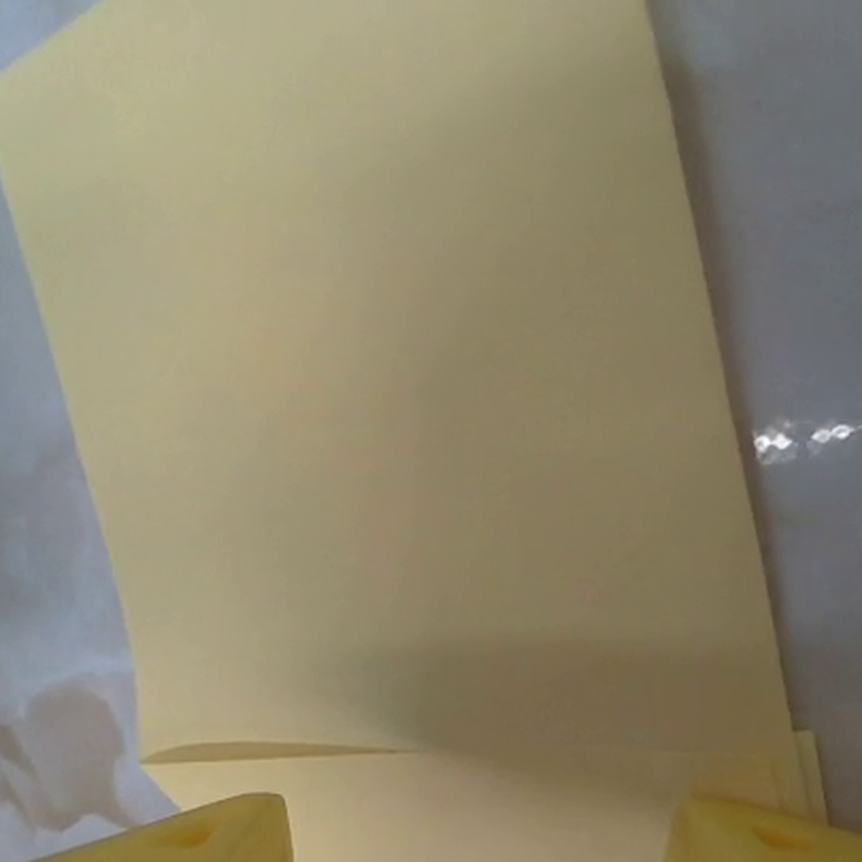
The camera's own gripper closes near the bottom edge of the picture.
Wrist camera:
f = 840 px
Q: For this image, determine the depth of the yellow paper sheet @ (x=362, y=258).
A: 9.9 centimeters.
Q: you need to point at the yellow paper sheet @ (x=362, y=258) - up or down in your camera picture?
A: I'd say up.
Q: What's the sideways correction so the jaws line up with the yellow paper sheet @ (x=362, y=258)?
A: Probably 1.5 centimeters left.
